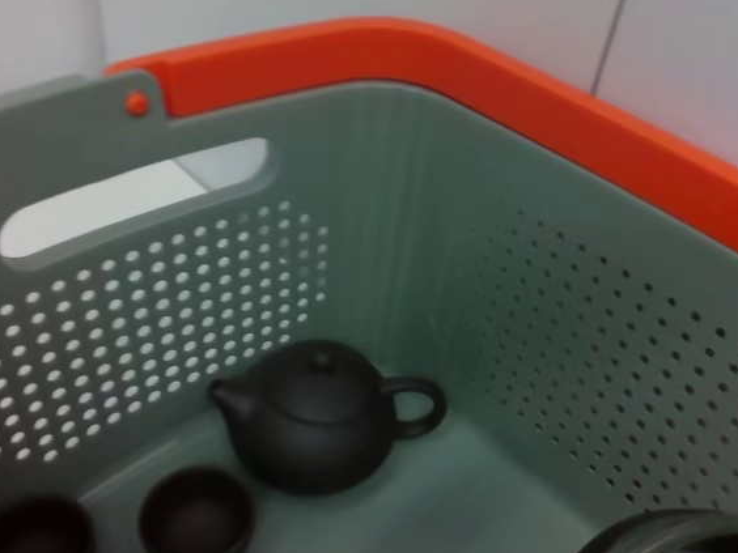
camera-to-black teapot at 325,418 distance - 35.3 cm
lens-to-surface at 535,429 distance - 37.8 cm
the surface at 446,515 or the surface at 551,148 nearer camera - the surface at 551,148
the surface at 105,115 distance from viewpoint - 28.4 cm
